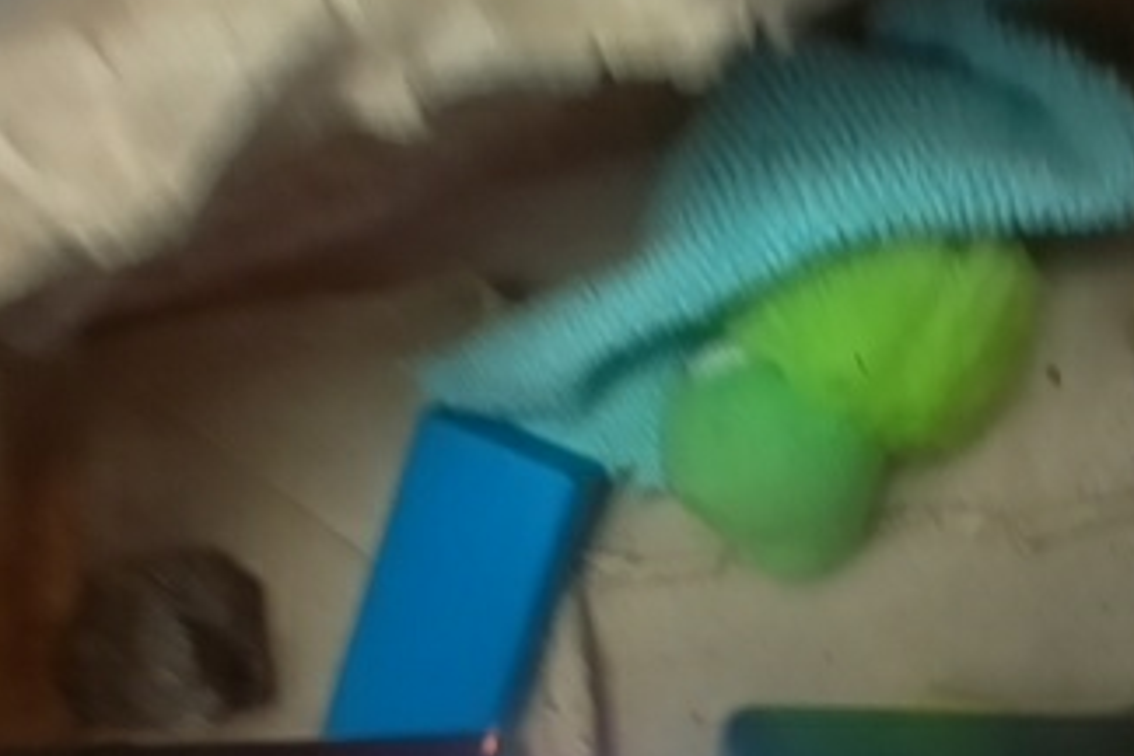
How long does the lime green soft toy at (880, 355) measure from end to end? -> 6.5 cm
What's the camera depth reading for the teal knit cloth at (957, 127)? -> 16.4 cm
